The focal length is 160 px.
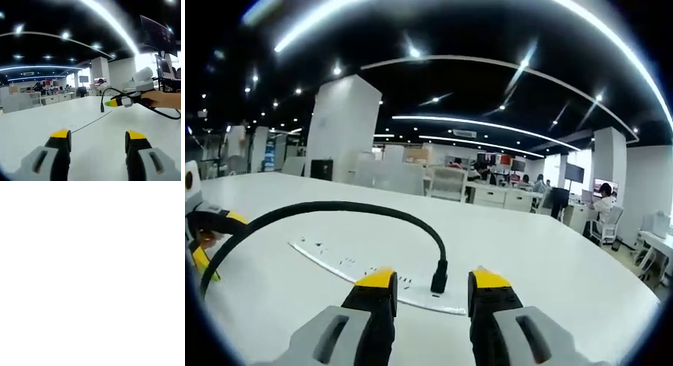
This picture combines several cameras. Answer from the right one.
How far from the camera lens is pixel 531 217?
1.996ft

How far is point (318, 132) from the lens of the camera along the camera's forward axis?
231.0 cm

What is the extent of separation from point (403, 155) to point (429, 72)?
2100 millimetres

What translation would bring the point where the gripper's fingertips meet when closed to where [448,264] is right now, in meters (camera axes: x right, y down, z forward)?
(0.017, 0.059, 0.111)

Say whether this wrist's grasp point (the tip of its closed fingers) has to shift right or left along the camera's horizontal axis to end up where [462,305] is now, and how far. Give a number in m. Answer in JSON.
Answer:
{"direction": "right", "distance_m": 0.024}

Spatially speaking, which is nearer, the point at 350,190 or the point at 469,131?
the point at 350,190

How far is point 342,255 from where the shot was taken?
0.21m

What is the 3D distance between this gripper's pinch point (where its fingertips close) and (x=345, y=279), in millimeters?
136

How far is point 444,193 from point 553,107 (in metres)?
3.52

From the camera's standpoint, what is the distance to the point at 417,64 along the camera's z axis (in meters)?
2.46

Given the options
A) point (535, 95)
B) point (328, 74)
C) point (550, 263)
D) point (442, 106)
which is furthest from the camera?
point (442, 106)

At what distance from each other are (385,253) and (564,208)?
218.5 cm

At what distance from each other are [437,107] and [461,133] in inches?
43.36

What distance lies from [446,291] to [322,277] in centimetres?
16.0

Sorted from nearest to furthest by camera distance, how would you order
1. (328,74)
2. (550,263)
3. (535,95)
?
(550,263)
(328,74)
(535,95)

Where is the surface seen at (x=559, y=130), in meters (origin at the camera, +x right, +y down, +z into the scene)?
(4.021, -1.947, 3.580)

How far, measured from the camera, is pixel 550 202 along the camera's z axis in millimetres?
1680

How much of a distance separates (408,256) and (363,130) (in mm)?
3159

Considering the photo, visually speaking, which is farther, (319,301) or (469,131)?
(469,131)

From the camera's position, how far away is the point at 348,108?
2242 mm

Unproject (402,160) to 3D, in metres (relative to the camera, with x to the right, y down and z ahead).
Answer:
(-0.407, -0.453, 2.205)

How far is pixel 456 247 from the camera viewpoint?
30.6 cm

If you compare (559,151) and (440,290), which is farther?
(559,151)

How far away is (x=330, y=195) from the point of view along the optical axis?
0.56 metres

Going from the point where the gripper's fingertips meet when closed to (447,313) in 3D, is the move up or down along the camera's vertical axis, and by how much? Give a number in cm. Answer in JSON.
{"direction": "down", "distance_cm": 7.4}

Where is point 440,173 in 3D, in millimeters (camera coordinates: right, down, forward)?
(112, -244, 2016)

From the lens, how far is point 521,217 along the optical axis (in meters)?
0.60
